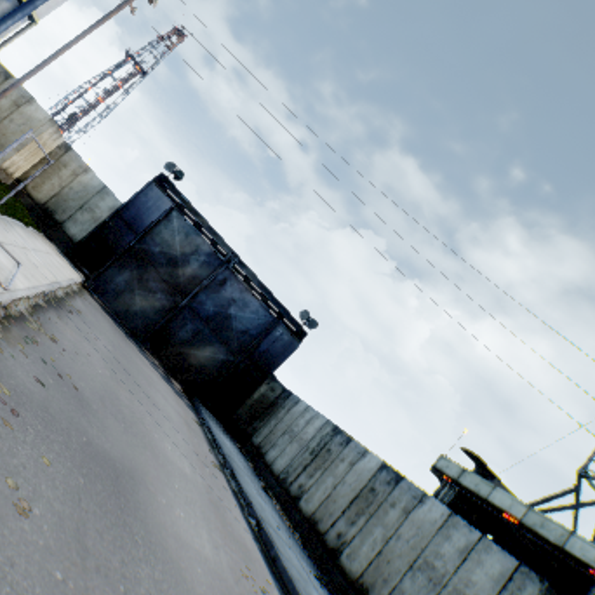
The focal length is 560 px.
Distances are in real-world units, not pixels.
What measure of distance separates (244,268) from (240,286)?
93 centimetres

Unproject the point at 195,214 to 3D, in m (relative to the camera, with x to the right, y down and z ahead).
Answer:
(-5.19, -4.28, 27.52)

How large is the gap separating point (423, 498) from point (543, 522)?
1099 centimetres

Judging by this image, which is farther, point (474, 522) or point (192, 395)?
point (474, 522)

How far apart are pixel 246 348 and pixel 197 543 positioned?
19.8m

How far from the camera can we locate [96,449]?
7.71 metres

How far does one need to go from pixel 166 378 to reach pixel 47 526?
20.1 metres

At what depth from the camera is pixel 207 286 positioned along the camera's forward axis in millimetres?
27653

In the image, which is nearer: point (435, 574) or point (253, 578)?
point (253, 578)

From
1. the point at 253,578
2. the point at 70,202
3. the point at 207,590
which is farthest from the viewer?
the point at 70,202

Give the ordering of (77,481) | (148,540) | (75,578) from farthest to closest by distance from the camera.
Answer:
(148,540) → (77,481) → (75,578)

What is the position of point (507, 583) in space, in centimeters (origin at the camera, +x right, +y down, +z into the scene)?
(407, 547, 1258)

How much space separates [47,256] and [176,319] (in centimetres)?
917

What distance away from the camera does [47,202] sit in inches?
986

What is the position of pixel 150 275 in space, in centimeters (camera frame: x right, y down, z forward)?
(-719, -119, 2678)

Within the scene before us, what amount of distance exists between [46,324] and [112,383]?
2139 millimetres

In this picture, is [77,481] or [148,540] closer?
[77,481]

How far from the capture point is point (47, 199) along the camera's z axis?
2503 cm

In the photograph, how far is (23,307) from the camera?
34.0 feet

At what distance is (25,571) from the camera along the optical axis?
13.5 ft

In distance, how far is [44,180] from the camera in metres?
24.9

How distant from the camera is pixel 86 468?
267 inches

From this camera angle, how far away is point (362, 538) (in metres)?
16.6
